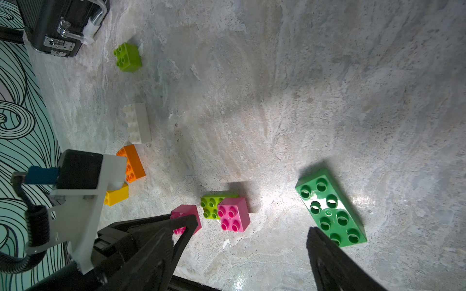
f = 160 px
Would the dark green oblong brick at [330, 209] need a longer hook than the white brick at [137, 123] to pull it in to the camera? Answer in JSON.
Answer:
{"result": "no"}
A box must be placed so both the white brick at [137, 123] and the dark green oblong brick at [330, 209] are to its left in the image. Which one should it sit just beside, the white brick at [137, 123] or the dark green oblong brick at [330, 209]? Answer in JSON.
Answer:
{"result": "the dark green oblong brick"}
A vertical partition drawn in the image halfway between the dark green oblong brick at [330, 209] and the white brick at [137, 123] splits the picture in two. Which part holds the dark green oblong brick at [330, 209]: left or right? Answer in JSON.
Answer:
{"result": "right"}
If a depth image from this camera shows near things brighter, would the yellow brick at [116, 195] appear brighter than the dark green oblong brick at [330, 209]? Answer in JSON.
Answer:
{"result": "no"}
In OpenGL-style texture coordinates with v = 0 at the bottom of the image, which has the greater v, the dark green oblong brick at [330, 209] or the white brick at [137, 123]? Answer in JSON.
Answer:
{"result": "the white brick"}
